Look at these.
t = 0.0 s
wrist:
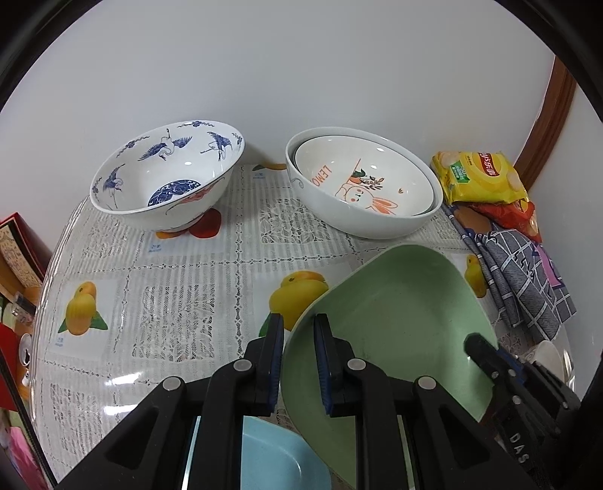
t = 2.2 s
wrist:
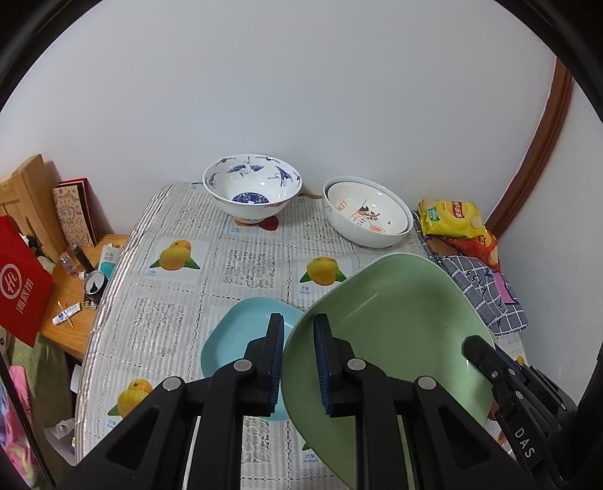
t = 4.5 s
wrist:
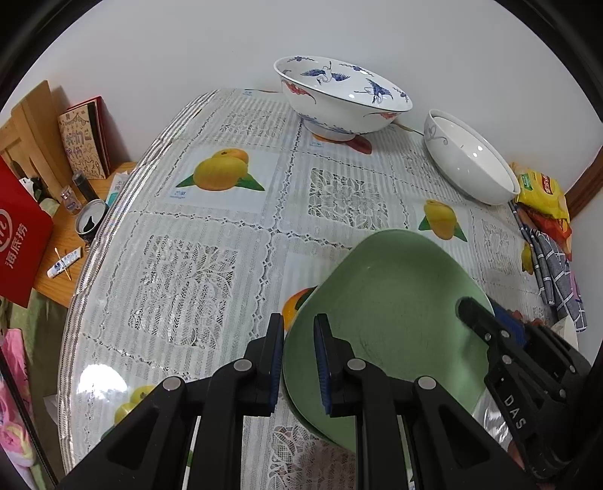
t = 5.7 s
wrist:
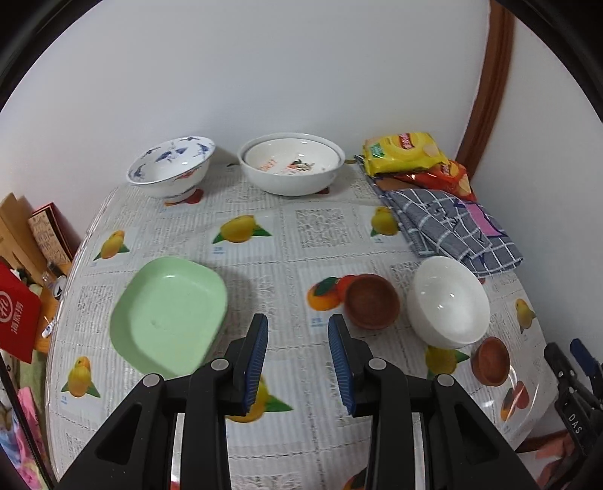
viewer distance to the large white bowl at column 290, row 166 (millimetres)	464
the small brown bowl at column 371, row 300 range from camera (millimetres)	269
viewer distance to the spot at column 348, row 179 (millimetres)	467
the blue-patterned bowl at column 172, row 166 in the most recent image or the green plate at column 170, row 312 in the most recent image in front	green plate
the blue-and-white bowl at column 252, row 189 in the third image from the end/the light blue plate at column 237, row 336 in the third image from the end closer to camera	light blue plate
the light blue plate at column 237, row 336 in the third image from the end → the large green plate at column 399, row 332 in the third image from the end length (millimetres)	206
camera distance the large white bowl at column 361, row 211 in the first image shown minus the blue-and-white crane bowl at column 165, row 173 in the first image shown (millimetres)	-70
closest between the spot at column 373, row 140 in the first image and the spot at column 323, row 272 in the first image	spot at column 323, row 272 in the first image
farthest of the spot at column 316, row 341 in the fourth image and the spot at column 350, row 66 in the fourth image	spot at column 350, row 66 in the fourth image
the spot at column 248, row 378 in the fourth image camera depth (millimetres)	75
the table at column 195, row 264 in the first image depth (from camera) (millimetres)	222
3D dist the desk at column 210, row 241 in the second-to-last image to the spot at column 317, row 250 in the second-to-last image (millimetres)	88
